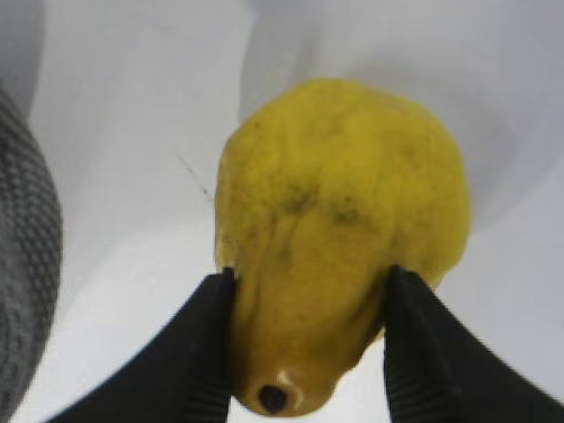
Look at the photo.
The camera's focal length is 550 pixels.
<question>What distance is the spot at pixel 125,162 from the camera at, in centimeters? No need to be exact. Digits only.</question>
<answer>19</answer>
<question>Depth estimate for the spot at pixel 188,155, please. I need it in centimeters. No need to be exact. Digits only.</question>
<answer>18</answer>
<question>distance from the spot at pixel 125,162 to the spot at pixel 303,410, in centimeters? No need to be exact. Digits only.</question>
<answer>11</answer>
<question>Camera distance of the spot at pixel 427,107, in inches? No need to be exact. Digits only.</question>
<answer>7</answer>
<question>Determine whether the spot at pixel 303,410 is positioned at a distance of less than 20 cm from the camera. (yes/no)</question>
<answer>yes</answer>
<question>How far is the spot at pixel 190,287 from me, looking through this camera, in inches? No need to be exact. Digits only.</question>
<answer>8</answer>
